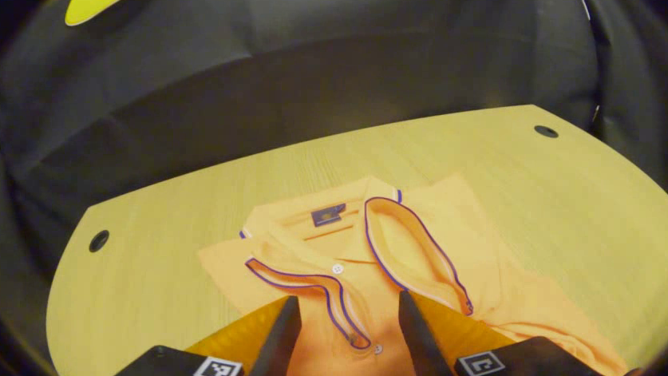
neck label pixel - (328,215)
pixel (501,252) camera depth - 19cm
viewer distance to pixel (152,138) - 41cm
